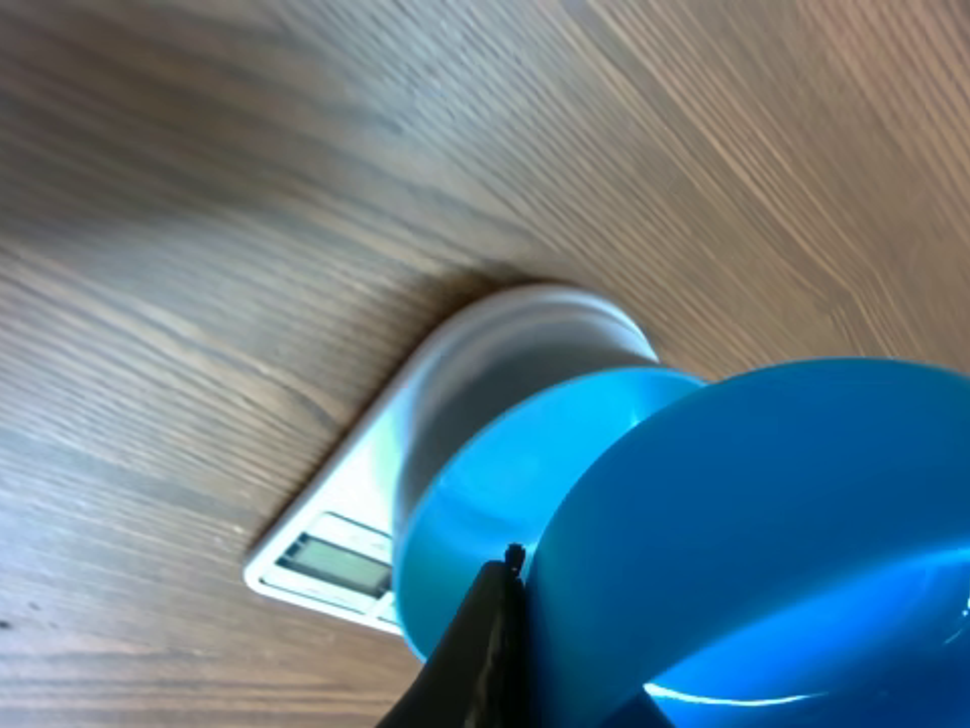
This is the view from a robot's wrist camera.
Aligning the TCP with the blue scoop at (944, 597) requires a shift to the right.
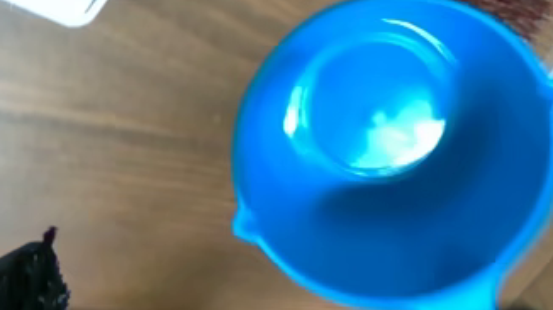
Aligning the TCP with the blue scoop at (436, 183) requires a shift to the right.
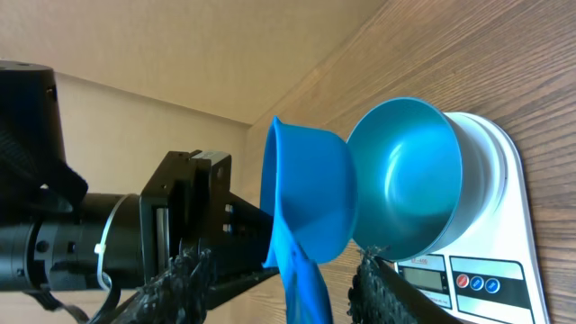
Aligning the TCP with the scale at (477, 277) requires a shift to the right.
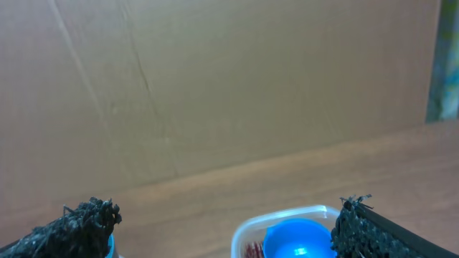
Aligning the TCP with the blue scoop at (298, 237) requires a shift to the right.
